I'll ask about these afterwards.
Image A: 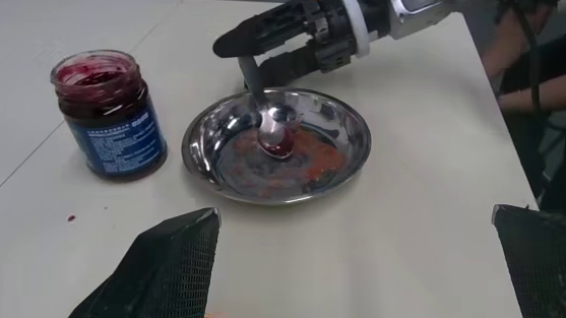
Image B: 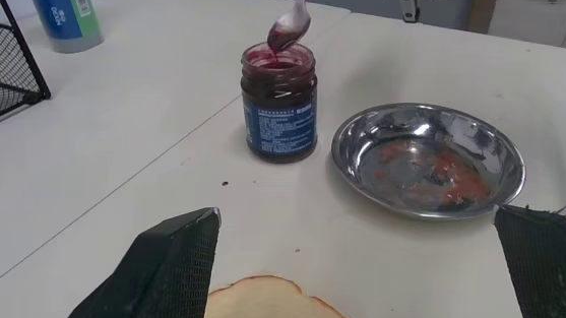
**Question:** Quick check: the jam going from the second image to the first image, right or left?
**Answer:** left

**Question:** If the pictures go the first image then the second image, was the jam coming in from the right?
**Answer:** no

